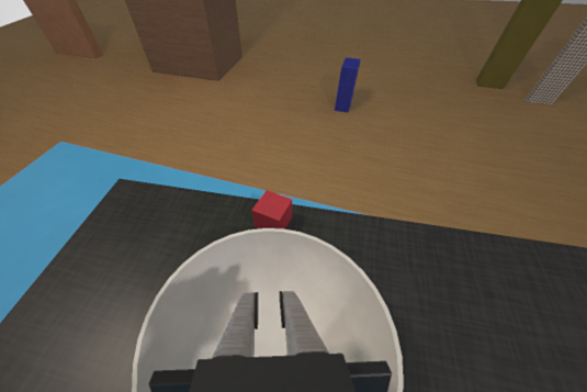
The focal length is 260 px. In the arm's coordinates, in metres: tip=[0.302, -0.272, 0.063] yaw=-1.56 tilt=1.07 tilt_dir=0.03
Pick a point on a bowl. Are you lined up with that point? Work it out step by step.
Bowl: pixel (264, 270)
Spot straight below the gripper: (274, 338)
Error right in the image ≈ -0.005 m
Error up in the image ≈ 0.058 m
Image right, in the arm's axes = (cos(yaw), sin(yaw)) = (cos(-1.56), sin(-1.56)) = (0.011, -1.000)
Image up, in the arm's axes = (-sin(yaw), cos(yaw)) = (1.000, 0.011)
Move = error right × image right + error up × image up = -0.005 × (0.011, -1.000) + 0.058 × (1.000, 0.011) = (0.058, 0.006) m
New position = tip + move = (0.302, -0.272) + (0.058, 0.006) = (0.360, -0.266) m
Distance to move = √(0.058² + 0.006²) = 0.058 m
Lined up (within 0.02 m)? 0.058 ≥ 0.02, so no
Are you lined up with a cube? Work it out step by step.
Cube: pixel (272, 211)
Spot straight below the gripper: (274, 338)
Error right in the image ≈ 0.005 m
Error up in the image ≈ 0.127 m
Image right, in the arm's axes = (cos(yaw), sin(yaw)) = (cos(-1.56), sin(-1.56)) = (0.011, -1.000)
Image up, in the arm's axes = (-sin(yaw), cos(yaw)) = (1.000, 0.011)
Move = error right × image right + error up × image up = 0.005 × (0.011, -1.000) + 0.127 × (1.000, 0.011) = (0.127, -0.004) m
New position = tip + move = (0.302, -0.272) + (0.127, -0.004) = (0.429, -0.276) m
Distance to move = √(0.127² + (-0.004)²) = 0.127 m
Lined up (within 0.02 m)? 0.127 ≥ 0.02, so no
